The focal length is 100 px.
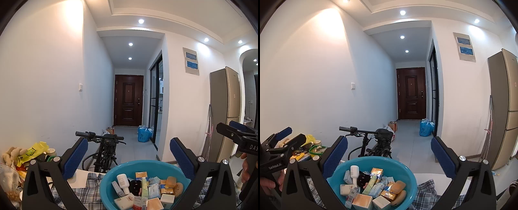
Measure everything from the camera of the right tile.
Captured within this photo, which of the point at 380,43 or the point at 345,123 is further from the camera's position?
the point at 380,43

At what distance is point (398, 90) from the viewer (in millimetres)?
4072

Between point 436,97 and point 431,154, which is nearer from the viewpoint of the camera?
point 431,154

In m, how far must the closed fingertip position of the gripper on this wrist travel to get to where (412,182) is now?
0.29

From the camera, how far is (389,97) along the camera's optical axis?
3.09 m

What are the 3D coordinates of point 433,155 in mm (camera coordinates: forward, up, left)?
(1585, -895, -862)

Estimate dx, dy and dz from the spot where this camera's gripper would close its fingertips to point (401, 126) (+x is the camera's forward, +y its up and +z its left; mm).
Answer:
(3325, -608, -452)

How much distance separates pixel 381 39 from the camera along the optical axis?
194.9 cm

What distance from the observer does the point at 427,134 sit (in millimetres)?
2446

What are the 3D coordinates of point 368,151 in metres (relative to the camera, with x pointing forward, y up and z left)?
(1.316, -0.619, 0.281)

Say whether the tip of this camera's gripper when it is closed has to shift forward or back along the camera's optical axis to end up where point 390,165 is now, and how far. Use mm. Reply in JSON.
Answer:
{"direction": "forward", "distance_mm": 277}

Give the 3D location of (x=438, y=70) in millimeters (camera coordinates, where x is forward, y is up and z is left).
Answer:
(1387, 613, -815)

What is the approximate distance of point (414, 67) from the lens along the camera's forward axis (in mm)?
3727

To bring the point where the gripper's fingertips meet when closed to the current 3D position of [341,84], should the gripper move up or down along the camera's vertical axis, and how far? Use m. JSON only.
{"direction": "up", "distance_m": 0.328}

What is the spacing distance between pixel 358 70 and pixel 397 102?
2.84 metres

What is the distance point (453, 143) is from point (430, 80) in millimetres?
2172

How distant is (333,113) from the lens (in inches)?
39.29

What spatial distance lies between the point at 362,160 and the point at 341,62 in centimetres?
113.2

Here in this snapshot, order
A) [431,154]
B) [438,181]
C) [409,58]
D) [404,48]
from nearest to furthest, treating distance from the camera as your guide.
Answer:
[438,181] → [431,154] → [404,48] → [409,58]

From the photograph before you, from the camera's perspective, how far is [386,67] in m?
2.76

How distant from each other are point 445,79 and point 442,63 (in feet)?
0.78

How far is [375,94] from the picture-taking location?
2.06 meters

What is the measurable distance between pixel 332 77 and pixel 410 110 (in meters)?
3.49

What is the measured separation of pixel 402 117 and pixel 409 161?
2744mm

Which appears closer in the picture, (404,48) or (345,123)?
(345,123)

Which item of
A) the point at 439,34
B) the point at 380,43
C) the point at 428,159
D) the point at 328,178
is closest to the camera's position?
the point at 328,178
